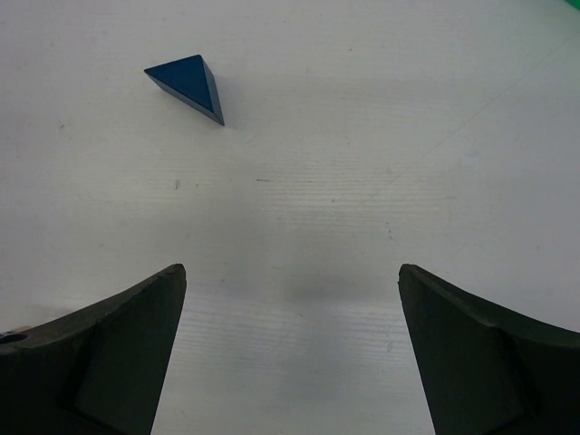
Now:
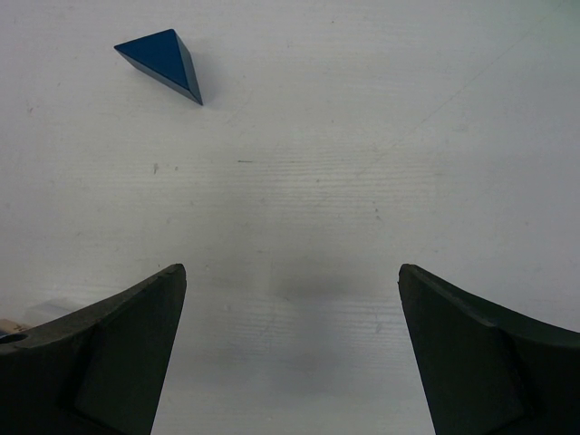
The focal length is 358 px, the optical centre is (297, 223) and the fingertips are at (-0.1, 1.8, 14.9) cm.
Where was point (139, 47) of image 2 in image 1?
[167, 71]
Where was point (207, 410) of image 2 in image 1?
[218, 422]
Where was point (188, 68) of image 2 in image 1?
[212, 90]
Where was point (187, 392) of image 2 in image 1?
[199, 404]
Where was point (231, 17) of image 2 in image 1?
[255, 44]
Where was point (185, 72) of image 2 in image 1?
[209, 95]
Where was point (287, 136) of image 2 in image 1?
[305, 157]
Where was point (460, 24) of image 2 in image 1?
[474, 53]
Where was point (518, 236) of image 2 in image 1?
[528, 259]
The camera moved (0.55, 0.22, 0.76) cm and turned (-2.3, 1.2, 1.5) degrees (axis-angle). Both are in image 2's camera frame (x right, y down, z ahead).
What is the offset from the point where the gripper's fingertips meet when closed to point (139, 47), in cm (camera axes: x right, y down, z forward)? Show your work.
In image 1: (167, 71)
Lens distortion: small, but the shift is too small to rely on once the turn is undone
Estimated depth ~ 21.8 cm
Right of the camera ~ -9.8 cm
Down from the camera ~ -10.9 cm
Offset = (right, down, depth) - fingertips = (-9.8, -10.9, 21.8) - (-0.1, 1.8, 14.9) = (-9.7, -12.7, 6.9) cm
Between the fingers? no
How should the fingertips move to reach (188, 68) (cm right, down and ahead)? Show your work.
In image 1: (212, 90)
Lens distortion: small, but the shift is too small to rely on once the turn is undone
Estimated depth ~ 22.7 cm
Right of the camera = (x - centre x) * depth / focal length = (188 - 297) * 22.7 / 358 = -6.9 cm
Down from the camera = (y - centre y) * depth / focal length = (68 - 223) * 22.7 / 358 = -9.8 cm
Offset = (right, down, depth) - fingertips = (-6.9, -9.8, 22.7) - (-0.1, 1.8, 14.9) = (-6.8, -11.6, 7.8) cm
Between the fingers? no
